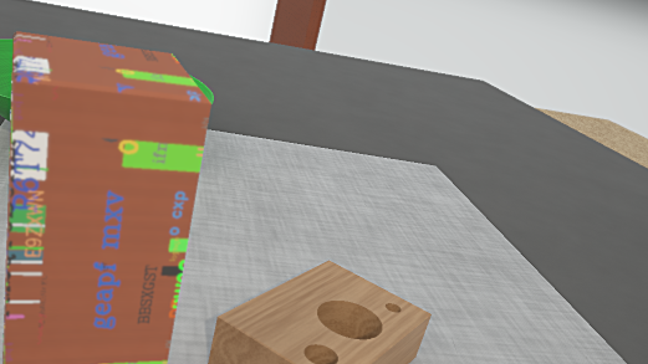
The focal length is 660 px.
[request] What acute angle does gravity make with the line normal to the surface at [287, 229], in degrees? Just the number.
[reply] 0
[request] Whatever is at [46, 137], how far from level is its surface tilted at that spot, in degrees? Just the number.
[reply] 90
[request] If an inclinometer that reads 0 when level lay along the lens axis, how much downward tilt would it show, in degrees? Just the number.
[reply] 20
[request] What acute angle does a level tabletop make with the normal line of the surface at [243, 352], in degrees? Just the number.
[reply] 0
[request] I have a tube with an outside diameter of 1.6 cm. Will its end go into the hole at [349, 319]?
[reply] yes
